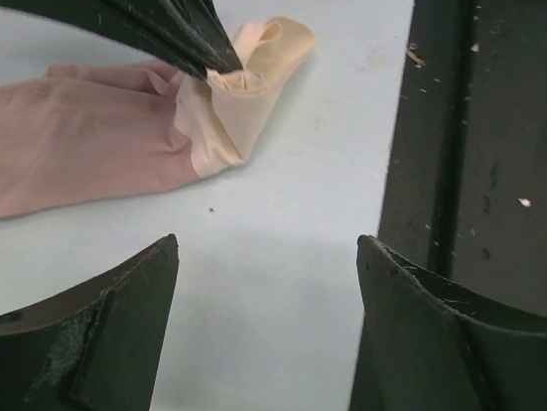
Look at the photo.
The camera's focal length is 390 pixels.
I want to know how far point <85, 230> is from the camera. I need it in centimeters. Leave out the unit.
22.4
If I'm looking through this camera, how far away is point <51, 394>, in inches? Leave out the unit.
2.6
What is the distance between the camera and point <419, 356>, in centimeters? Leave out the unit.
8.9
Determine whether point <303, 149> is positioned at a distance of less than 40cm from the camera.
Yep
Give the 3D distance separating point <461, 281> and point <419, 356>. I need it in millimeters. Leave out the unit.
109
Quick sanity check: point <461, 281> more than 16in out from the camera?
Nope
